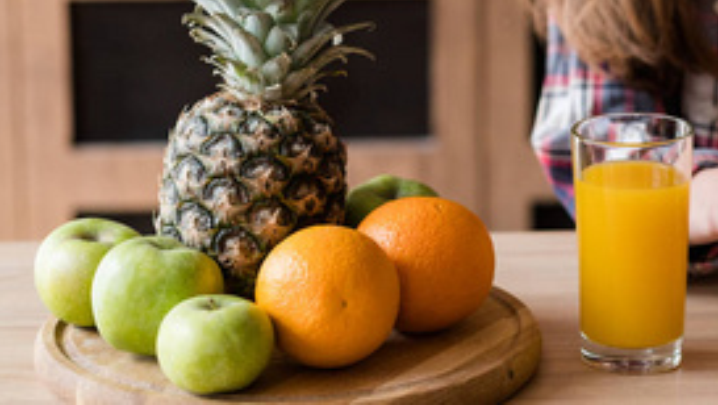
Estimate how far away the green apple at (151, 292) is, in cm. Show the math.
Opposite edges: (106, 342), (203, 253)
True span ≈ 8.5 cm
Span in pixels = √((203 - 106)² + (342 - 253)²) = 132 px
Focal length ≈ 1560 px
Distance from the camera = focal length · true span / span in pixels = 1560 · 8.5 / 132 = 100.5 cm
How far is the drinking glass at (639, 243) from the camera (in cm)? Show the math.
Opposite edges: (631, 112), (631, 371)
True span ≈ 17.3 cm
Span in pixels = 371 - 112 = 259 px
Distance from the camera = focal length · true span / span in pixels = 1560 · 17.3 / 259 = 104.2 cm
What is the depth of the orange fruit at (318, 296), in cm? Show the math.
Opposite edges: (254, 296), (400, 296)
True span ≈ 9.3 cm
Span in pixels = 400 - 254 = 146 px
Distance from the camera = focal length · true span / span in pixels = 1560 · 9.3 / 146 = 99.4 cm
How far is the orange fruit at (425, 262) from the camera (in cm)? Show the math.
Opposite edges: (406, 196), (456, 324)
True span ≈ 9.2 cm
Span in pixels = √((456 - 406)² + (324 - 196)²) = 137 px
Distance from the camera = focal length · true span / span in pixels = 1560 · 9.2 / 137 = 104.8 cm
